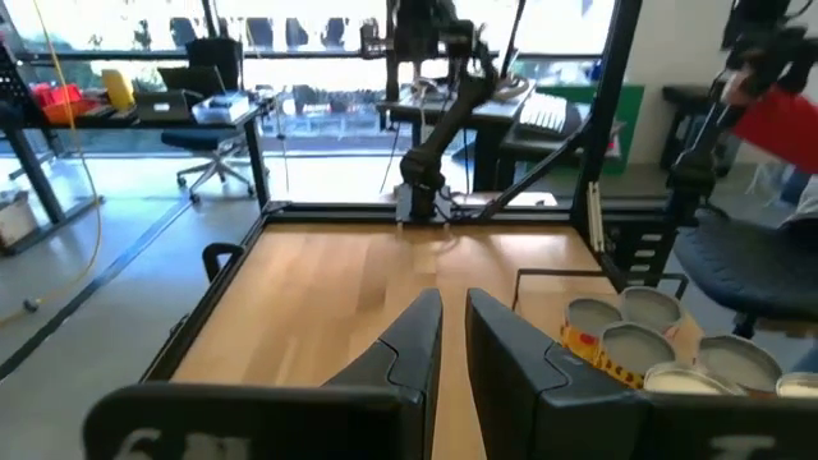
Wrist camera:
fingertips to the can at [592, 313] = 383 millimeters.
